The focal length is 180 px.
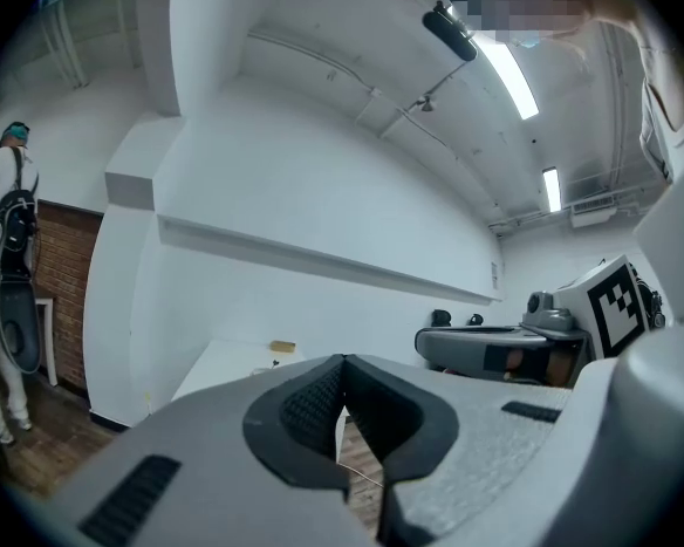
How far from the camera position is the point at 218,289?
1084 mm

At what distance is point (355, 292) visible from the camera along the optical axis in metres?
1.595

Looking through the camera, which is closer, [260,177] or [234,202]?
[234,202]

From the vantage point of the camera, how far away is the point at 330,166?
144.6 cm

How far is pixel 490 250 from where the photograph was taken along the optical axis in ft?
10.180

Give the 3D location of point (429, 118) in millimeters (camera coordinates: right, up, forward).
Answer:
(1099, 1936, 1644)

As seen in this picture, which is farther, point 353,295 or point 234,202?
point 353,295

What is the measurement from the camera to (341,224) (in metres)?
1.428

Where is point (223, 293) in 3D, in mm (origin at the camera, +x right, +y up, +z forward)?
(-828, -143, 1095)

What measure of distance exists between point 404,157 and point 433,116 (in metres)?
0.662

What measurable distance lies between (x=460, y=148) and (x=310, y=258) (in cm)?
263.2

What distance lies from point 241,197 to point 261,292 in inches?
27.24

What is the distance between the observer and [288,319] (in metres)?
1.291

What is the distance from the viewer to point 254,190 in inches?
44.02

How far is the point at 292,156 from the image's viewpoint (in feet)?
4.187

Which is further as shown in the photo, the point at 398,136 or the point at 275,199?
the point at 398,136

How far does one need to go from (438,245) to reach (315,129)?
1.935 metres
